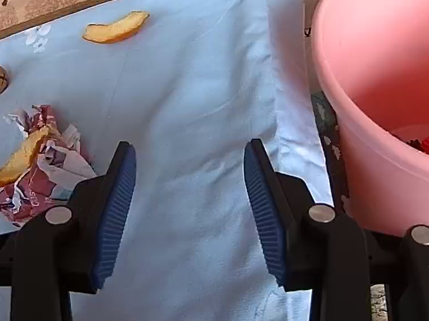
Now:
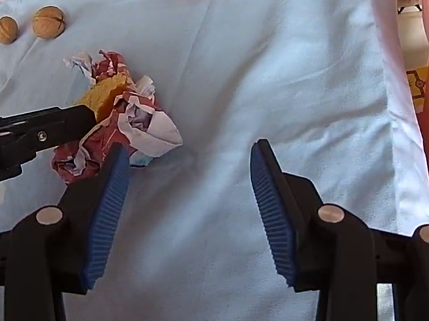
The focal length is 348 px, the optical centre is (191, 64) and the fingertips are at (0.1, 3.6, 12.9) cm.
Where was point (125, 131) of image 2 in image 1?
[44, 168]
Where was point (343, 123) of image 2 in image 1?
[237, 152]
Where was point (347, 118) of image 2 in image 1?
[240, 147]
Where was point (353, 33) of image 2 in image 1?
[250, 67]
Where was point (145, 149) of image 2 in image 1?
[63, 183]
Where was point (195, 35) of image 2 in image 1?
[116, 83]
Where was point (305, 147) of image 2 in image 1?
[205, 177]
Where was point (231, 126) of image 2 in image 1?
[143, 163]
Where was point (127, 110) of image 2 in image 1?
[45, 152]
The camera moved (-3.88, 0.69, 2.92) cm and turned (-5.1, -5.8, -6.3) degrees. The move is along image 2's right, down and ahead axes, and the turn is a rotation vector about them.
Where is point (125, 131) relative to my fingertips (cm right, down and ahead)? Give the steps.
In image 1: (44, 168)
Lens distortion: too large to triangulate
Depth ≈ 17.8 cm
Right of the camera = (x - centre x) × depth / focal length = (125 - 191) × 17.8 / 348 = -3.4 cm
Down from the camera = (y - centre y) × depth / focal length = (131 - 64) × 17.8 / 348 = 3.4 cm
From the fingertips = (right, down, depth) - fingertips = (-3.4, 3.4, 17.8) - (0.1, 3.6, 12.9) = (-3.5, -0.2, 4.9) cm
Between the fingers? no
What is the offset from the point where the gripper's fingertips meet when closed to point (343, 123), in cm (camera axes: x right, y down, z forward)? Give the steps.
In image 1: (237, 152)
Lens distortion: too large to triangulate
Depth ≈ 17.4 cm
Right of the camera ≈ 8.2 cm
Down from the camera ≈ 3.2 cm
From the fingertips = (right, down, depth) - fingertips = (8.2, 3.2, 17.4) - (0.1, 3.6, 12.9) = (8.1, -0.4, 4.5) cm
Between the fingers? no
